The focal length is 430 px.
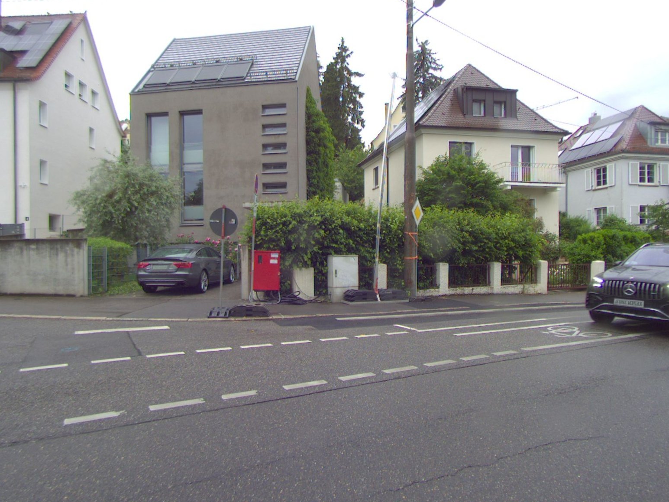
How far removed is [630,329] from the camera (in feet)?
28.9

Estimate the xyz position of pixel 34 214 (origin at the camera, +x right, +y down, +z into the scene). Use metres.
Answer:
(-15.75, -1.86, 21.43)

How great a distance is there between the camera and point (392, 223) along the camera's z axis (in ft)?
41.4

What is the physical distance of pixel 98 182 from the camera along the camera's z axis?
47.1ft

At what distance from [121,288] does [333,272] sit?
6.53m

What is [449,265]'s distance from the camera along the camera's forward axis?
14917 millimetres

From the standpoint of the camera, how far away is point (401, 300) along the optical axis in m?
11.5

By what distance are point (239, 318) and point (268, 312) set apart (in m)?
0.70

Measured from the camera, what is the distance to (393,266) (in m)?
13.1

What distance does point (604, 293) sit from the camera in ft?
31.2

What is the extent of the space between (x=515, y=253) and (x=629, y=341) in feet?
28.5

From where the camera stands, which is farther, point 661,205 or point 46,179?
point 661,205

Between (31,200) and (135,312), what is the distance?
17.6 metres

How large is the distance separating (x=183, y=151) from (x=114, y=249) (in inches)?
296

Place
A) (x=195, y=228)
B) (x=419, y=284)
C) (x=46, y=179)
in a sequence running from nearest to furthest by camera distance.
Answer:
(x=419, y=284) < (x=195, y=228) < (x=46, y=179)

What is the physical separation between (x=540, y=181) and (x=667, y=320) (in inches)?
641

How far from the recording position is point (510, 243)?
50.5ft

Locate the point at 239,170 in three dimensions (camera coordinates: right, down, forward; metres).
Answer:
(-4.20, -3.41, 18.52)

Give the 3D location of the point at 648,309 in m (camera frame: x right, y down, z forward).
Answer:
(6.21, 1.12, 8.87)

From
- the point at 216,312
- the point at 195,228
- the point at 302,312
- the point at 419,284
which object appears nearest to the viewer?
the point at 216,312

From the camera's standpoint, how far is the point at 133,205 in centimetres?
1474

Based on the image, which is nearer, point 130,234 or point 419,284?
point 419,284
